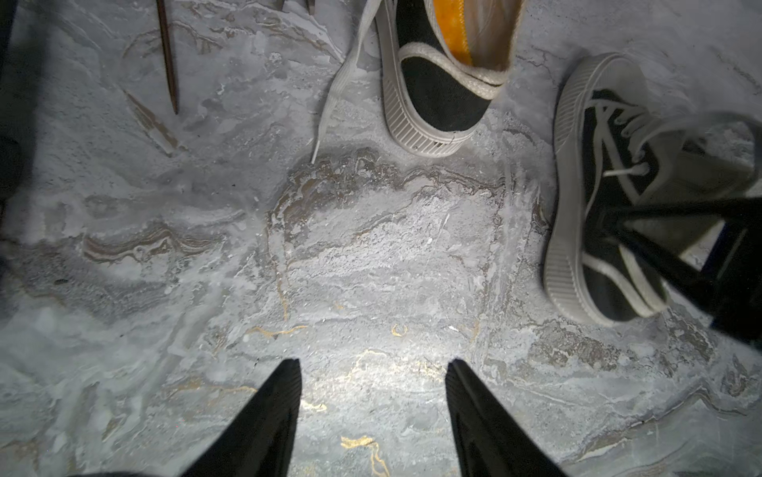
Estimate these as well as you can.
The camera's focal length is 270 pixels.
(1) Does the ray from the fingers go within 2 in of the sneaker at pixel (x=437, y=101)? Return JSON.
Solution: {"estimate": false}
